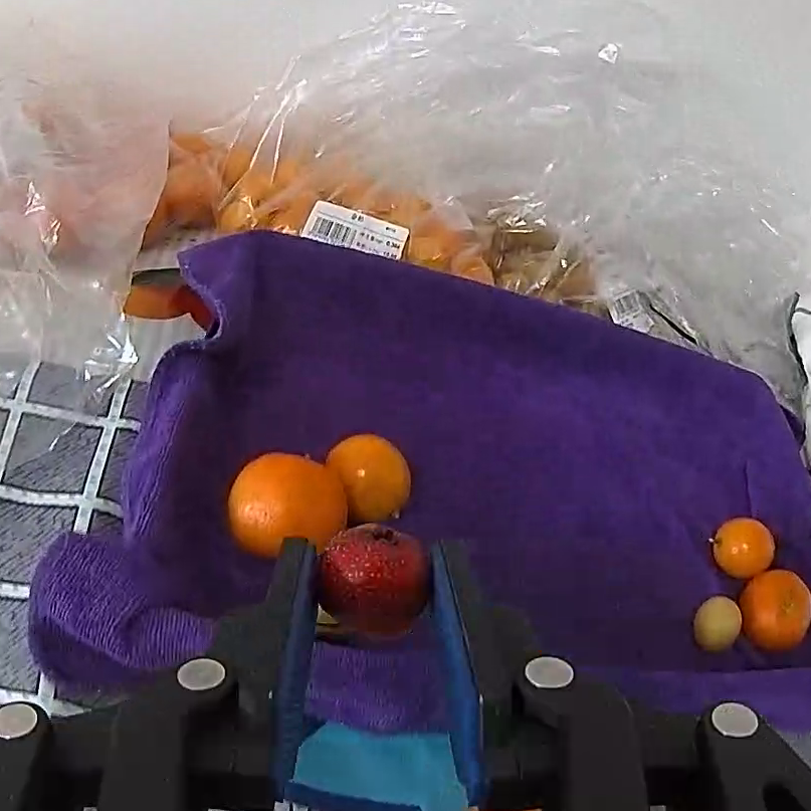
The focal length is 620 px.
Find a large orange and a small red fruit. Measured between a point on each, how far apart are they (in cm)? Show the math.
Large orange: pixel (282, 497), depth ≈ 19.7 cm
Small red fruit: pixel (372, 570), depth ≈ 10.7 cm
Gap across the image ≈ 2.9 cm
Depth gap = 19.7 - 10.7 = 9.0 cm
Distance = √(gap across the image² + depth gap²) = √(2.9² + 9.0²) = 9.5 cm
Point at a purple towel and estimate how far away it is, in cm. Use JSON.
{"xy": [590, 452], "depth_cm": 30.3}
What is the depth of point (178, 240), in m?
0.34
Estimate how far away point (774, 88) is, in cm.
36.5
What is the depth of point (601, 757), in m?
0.06
